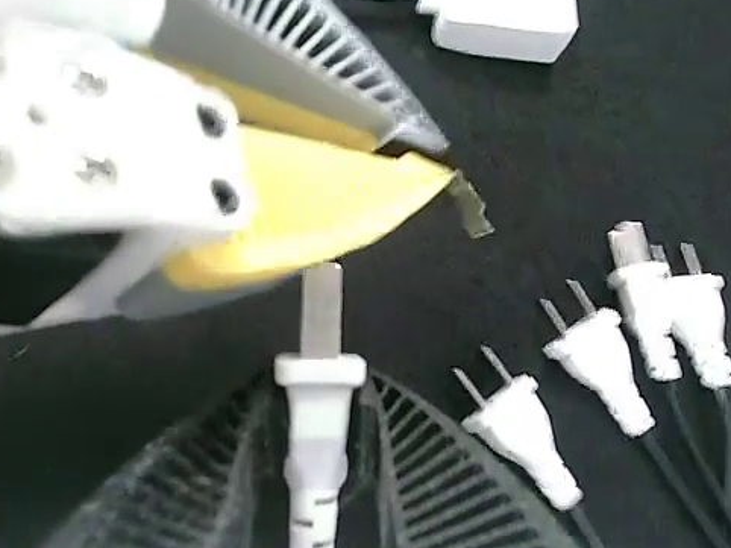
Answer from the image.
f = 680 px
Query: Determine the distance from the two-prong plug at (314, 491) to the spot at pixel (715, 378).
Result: 158 millimetres
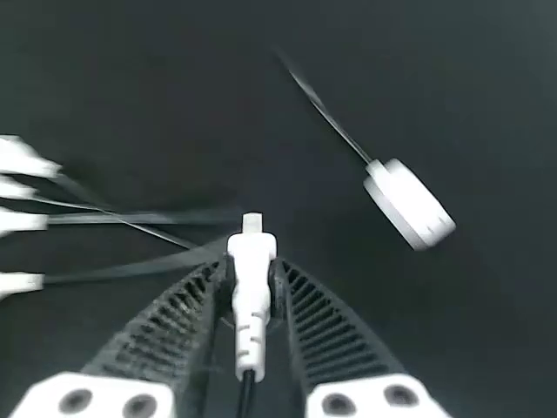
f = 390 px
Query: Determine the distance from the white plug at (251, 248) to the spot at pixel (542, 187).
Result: 296 millimetres
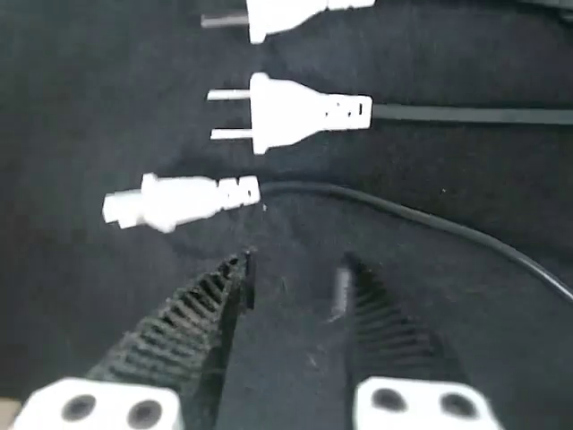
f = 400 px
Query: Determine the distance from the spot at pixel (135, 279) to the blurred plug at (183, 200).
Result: 44 millimetres
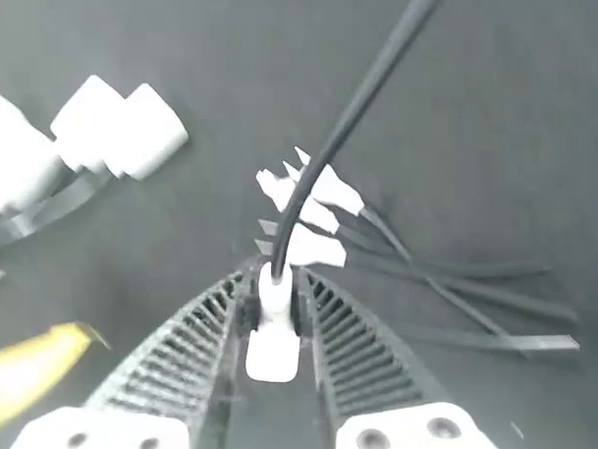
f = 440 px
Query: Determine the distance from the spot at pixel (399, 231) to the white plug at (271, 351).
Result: 158 millimetres
